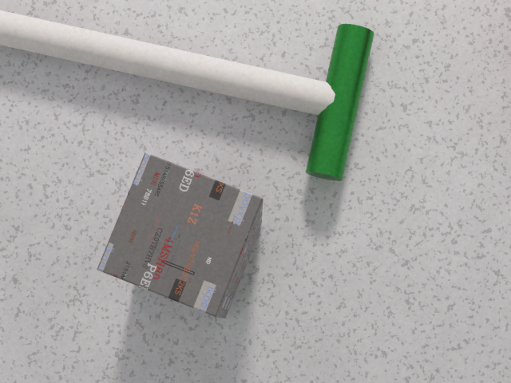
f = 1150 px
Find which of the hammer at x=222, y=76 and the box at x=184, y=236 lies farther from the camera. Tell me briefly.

The hammer is the more distant one.

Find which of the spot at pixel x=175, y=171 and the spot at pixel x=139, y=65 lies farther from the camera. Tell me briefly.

The spot at pixel x=139, y=65 is the more distant one.

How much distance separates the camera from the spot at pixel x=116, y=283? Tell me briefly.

83.1 cm.

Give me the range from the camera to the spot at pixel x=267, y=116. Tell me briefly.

About 84.4 cm.

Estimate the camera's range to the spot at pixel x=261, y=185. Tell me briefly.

About 83.9 cm.

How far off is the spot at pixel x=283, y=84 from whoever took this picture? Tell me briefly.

It's roughly 82.1 cm from the lens.

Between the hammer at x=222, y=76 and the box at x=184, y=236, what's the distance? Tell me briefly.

roughly 21.5 cm

